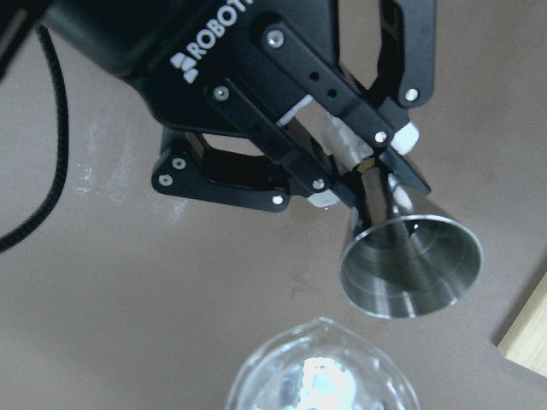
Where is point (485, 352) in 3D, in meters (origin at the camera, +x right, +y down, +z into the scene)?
(0.203, 0.143, 0.378)

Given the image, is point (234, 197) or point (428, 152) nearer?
point (234, 197)

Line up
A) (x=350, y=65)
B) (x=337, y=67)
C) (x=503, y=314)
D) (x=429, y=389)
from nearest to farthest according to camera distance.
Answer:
(x=337, y=67) → (x=350, y=65) → (x=503, y=314) → (x=429, y=389)

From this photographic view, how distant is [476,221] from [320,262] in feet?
0.476

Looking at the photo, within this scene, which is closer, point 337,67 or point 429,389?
point 337,67

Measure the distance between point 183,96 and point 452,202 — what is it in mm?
294

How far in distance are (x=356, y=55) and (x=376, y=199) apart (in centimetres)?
23.9

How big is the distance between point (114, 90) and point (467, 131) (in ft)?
1.060

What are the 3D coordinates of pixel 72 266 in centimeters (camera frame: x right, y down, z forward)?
(-21.4, 6.7, 41.8)

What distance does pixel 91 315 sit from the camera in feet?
1.400

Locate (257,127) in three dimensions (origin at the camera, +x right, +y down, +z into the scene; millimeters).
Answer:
(-6, -27, 138)

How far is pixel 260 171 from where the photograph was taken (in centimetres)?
17.0

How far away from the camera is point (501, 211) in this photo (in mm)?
350

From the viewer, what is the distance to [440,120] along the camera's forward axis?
34.2cm

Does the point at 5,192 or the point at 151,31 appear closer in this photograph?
the point at 151,31

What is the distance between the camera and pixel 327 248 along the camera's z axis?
0.378m

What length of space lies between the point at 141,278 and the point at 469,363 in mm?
338

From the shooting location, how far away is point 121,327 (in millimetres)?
425

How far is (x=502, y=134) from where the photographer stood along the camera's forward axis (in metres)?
0.338

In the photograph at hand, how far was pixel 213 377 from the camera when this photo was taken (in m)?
0.422

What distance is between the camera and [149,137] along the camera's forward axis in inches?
14.92

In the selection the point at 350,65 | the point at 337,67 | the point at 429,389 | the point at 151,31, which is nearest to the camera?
the point at 151,31

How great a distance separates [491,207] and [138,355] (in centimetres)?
38.6
